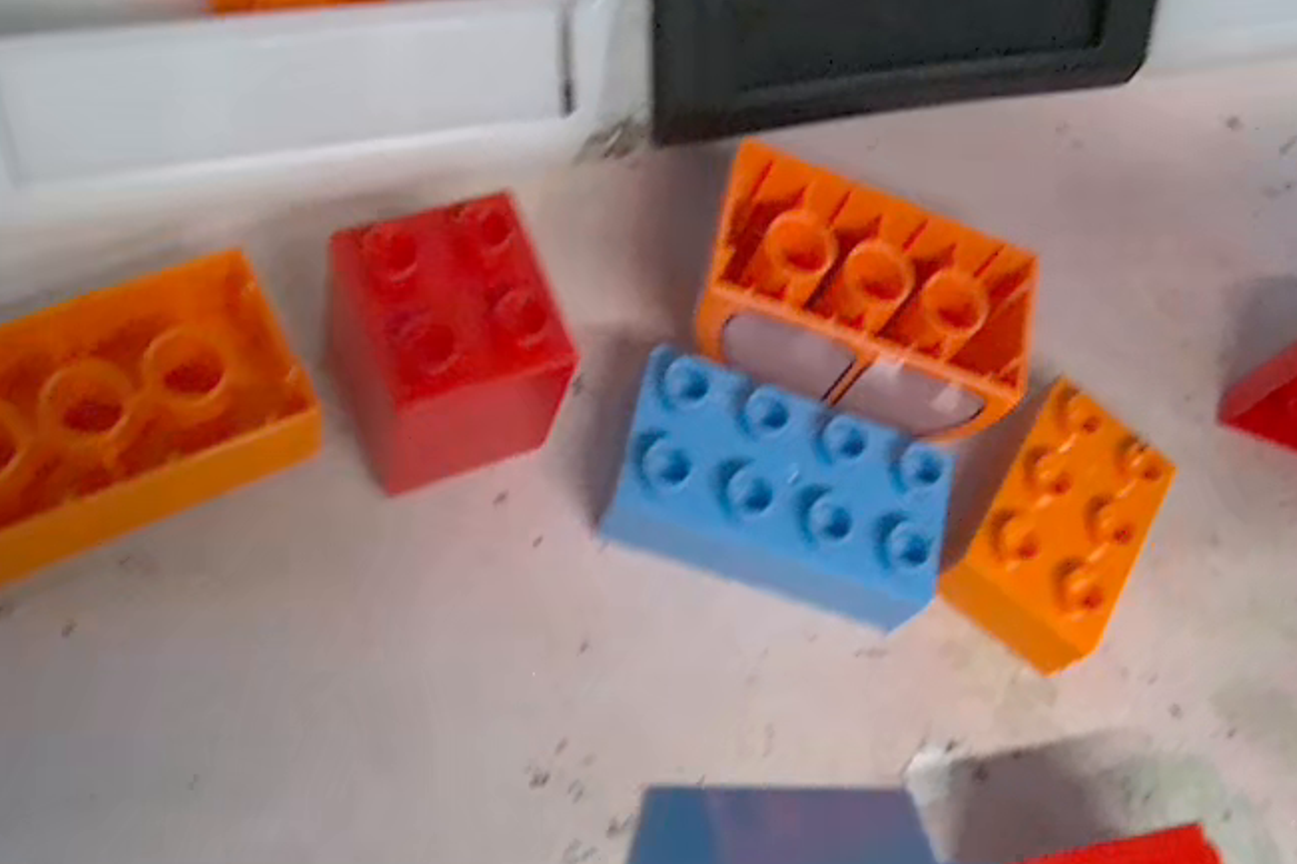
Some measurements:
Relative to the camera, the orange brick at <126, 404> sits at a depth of 0.22 m.
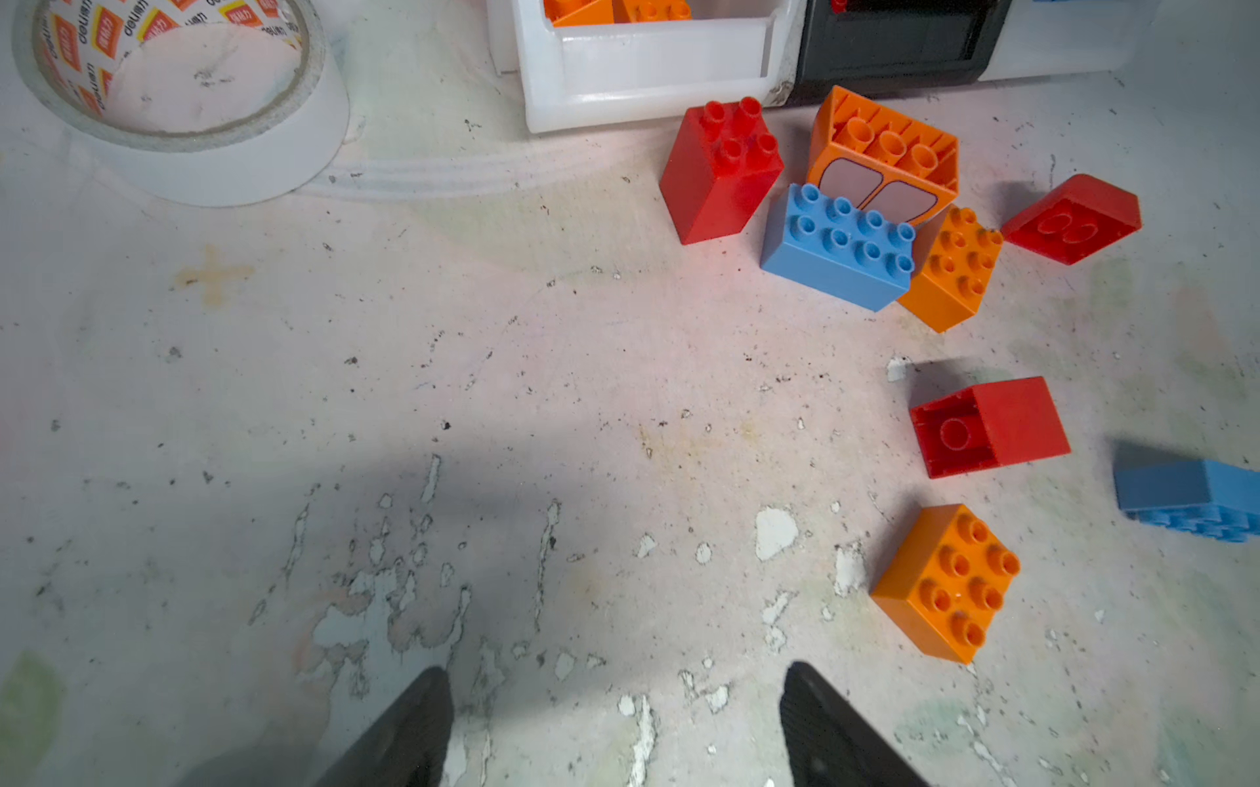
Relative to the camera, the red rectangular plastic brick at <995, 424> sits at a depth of 0.18 m.
